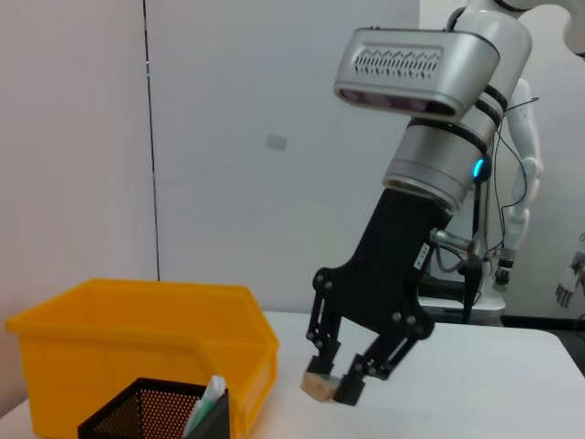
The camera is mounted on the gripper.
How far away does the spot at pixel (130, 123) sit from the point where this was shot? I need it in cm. 80 cm
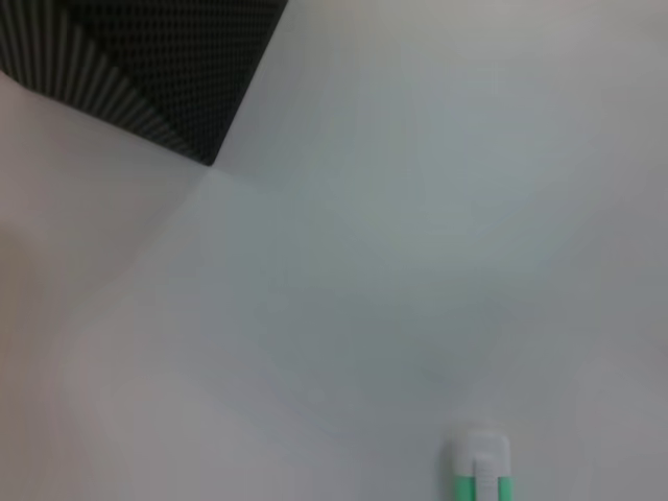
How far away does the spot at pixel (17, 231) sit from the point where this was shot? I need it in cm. 20 cm
